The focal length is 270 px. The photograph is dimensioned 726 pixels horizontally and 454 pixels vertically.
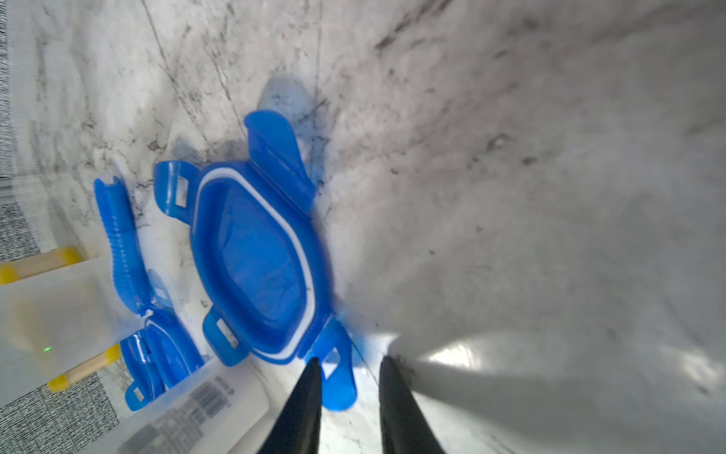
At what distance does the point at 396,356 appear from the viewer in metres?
0.096

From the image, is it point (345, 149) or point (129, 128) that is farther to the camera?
point (129, 128)

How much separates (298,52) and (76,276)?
26.5 centimetres

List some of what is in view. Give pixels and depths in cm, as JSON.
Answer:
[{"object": "blue clip lid", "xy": [252, 256], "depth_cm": 11.6}]

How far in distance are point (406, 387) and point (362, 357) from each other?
0.030 metres

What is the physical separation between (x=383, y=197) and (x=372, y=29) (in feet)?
0.137

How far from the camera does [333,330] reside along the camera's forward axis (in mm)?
102

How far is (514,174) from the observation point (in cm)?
6.2

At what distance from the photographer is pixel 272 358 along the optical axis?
12.0 cm

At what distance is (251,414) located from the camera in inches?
5.63

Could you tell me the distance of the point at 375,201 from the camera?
0.273 feet

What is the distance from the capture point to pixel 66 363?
7.73 inches

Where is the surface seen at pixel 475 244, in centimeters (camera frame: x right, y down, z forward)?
(2.9, 0.4, 7.1)

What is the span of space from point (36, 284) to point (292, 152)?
25.5cm

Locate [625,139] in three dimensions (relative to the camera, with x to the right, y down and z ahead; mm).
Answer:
(49, -15, 51)

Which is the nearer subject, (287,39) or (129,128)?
(287,39)

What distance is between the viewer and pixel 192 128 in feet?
0.402

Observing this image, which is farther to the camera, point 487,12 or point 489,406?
point 489,406
